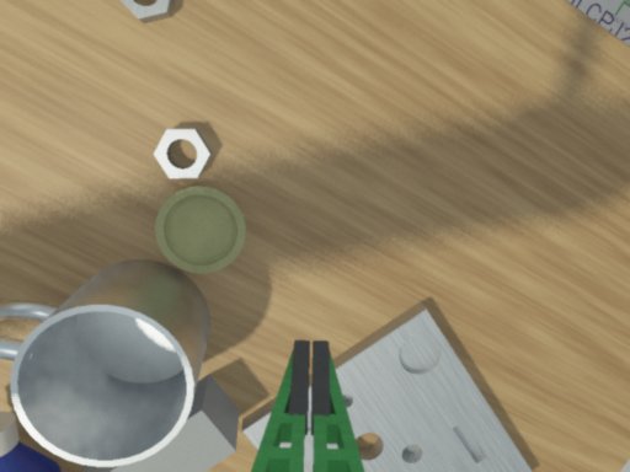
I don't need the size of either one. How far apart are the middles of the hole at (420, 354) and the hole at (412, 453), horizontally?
6.9 cm

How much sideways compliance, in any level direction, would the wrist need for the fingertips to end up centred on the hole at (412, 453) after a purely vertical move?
15.4 cm

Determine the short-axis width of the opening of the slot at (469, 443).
0.8 cm

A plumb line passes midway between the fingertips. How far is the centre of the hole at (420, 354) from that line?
10.2 cm

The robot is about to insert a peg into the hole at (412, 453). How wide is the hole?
1.4 cm

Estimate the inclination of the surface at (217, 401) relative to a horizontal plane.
90 deg

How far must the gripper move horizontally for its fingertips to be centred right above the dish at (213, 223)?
5.3 cm

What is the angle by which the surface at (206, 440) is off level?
0 deg

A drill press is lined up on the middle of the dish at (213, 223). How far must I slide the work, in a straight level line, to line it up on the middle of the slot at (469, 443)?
21.8 cm

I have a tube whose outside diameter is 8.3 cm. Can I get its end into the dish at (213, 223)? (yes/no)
no

